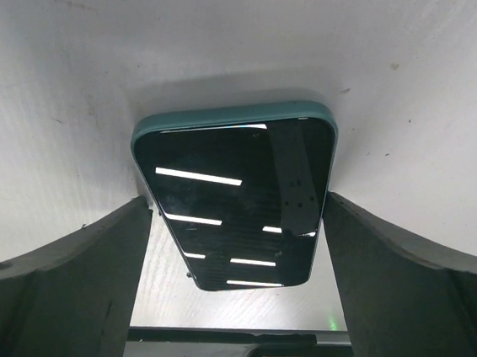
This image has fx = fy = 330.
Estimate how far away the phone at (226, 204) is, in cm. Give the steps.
Real size ≈ 6.8 cm
Edges: (158, 209), (323, 199)
Size in pixels = √((323 - 158)² + (209 - 199)²) = 165 px
Distance from the camera = focal length · real size / size in pixels = 330 · 6.8 / 165 = 13.6 cm
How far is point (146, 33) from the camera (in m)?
0.09
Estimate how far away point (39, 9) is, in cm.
8.5
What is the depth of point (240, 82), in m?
0.10
